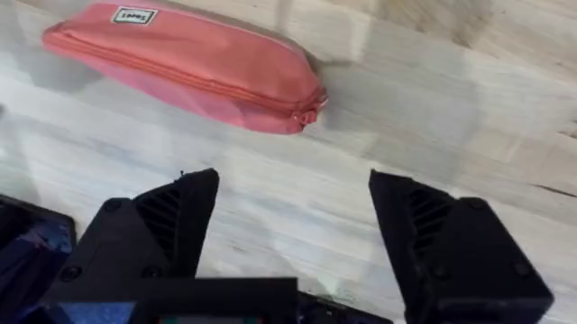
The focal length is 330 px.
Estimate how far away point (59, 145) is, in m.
0.42
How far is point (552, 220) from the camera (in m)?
0.37
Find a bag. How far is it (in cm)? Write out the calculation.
Location: (180, 67)
Endpoints: (67, 19), (326, 101)
Apparent size = sqrt((326 - 67)^2 + (101 - 19)^2) = 272 px
Physical size ≈ 23.9 cm
Depth = focal length * physical size / apparent size = 330 * 23.9 / 272 = 29.0 cm
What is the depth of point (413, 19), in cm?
29.2
